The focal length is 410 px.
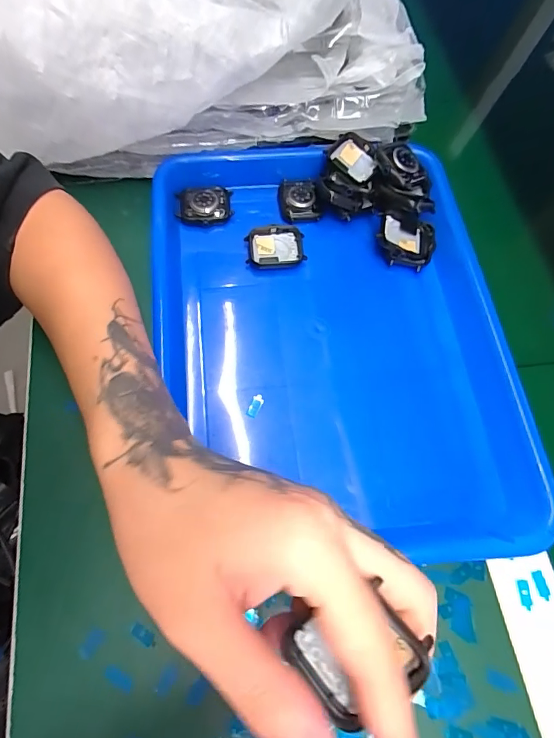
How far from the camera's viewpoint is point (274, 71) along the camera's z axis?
12.38 inches

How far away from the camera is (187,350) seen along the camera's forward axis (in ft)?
1.229

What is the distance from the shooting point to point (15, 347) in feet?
3.167

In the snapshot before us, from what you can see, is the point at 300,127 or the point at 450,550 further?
the point at 300,127

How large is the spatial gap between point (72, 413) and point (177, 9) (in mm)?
287

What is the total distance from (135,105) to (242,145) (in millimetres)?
96

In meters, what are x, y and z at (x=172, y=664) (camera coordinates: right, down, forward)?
(-0.065, 0.176, 0.240)

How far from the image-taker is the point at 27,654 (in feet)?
0.749

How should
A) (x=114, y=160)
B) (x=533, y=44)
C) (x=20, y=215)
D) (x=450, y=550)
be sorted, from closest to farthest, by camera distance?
(x=20, y=215), (x=450, y=550), (x=114, y=160), (x=533, y=44)

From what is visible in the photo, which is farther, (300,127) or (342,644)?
(300,127)

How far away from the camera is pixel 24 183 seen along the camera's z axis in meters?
0.239

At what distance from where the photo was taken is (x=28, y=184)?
0.241m

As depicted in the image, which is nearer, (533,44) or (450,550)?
(450,550)

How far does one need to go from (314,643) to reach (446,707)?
15.4 centimetres

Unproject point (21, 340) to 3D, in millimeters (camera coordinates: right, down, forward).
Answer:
(-651, -73, 958)

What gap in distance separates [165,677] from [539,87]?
3.416ft

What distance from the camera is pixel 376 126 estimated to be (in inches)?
14.13

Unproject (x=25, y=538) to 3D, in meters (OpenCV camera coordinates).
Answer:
(-0.169, 0.112, 0.254)

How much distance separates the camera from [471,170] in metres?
1.010

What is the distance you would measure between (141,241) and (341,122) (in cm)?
19.5

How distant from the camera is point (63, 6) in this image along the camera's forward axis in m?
0.259

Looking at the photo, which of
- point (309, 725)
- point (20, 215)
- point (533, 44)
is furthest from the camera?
point (533, 44)

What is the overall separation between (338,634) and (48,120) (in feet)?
1.207
